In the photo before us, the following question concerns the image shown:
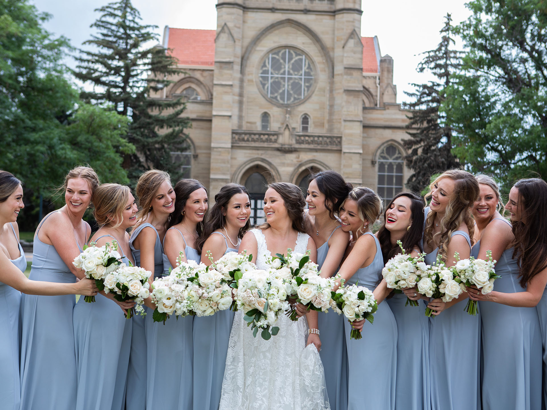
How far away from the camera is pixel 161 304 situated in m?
3.97

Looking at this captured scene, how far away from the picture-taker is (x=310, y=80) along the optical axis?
30.9m

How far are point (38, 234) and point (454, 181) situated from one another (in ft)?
12.8

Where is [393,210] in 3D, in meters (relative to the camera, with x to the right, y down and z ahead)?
(1.19, 0.05, 4.80)

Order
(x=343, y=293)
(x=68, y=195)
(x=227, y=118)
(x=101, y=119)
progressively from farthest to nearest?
1. (x=227, y=118)
2. (x=101, y=119)
3. (x=68, y=195)
4. (x=343, y=293)

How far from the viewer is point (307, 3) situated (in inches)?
1191

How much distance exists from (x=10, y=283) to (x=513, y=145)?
19.7m

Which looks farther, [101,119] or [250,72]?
[250,72]

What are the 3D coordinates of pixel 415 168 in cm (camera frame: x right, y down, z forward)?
(868, -221, 2971)

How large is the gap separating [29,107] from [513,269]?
21.1m

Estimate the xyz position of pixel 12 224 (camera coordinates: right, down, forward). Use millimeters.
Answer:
(-2533, 194, 4728)

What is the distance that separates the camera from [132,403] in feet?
15.2

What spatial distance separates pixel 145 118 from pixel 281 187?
26.1 metres

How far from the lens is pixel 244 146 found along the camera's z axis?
29.0 metres

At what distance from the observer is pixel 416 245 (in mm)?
4730

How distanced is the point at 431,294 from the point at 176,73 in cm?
2834

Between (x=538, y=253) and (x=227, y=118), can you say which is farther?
(x=227, y=118)

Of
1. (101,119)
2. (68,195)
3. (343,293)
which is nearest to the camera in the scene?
(343,293)

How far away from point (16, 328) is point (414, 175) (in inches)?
1092

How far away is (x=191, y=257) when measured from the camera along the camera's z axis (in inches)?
190

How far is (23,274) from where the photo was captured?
4.14 meters

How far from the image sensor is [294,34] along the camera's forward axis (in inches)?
1205
